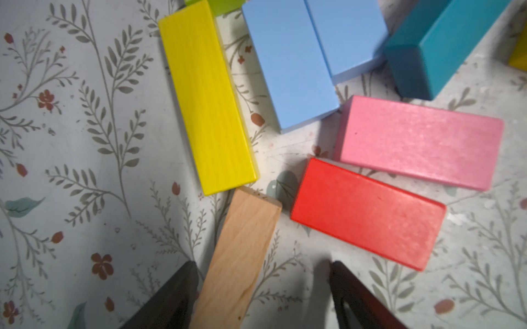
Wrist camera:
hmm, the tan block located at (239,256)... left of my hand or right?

Left.

